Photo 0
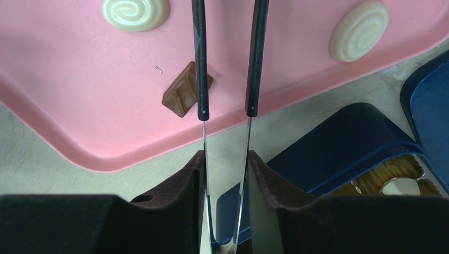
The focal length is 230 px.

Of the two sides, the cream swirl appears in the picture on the left.
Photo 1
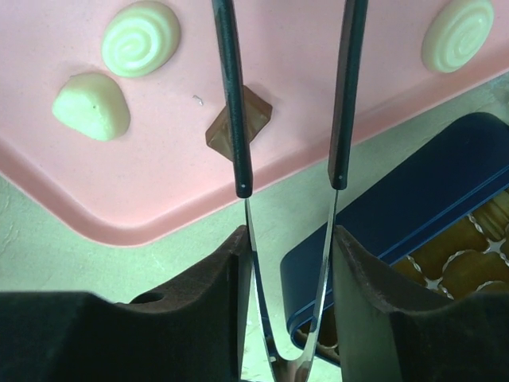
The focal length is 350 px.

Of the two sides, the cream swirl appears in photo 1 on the left.
